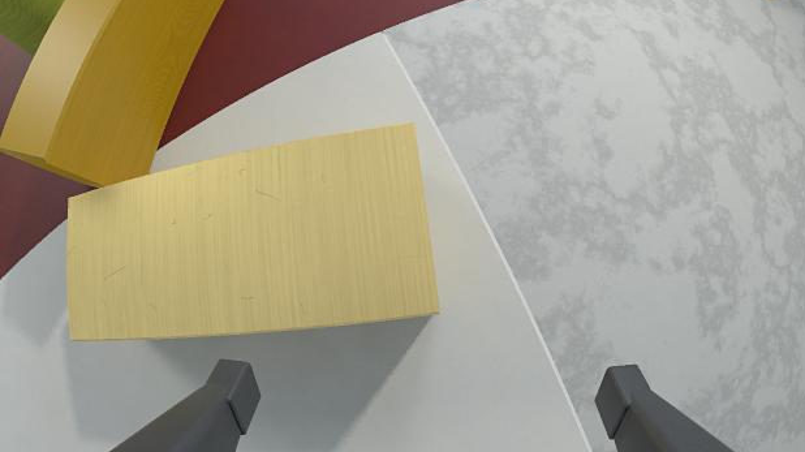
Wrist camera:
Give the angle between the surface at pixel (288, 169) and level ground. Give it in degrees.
About 0°
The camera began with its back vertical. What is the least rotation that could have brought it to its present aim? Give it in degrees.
About 79°
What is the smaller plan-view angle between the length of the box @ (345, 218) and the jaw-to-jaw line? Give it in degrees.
About 8°
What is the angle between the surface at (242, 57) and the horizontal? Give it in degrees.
About 0°
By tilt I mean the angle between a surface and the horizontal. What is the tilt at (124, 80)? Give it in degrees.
About 90°
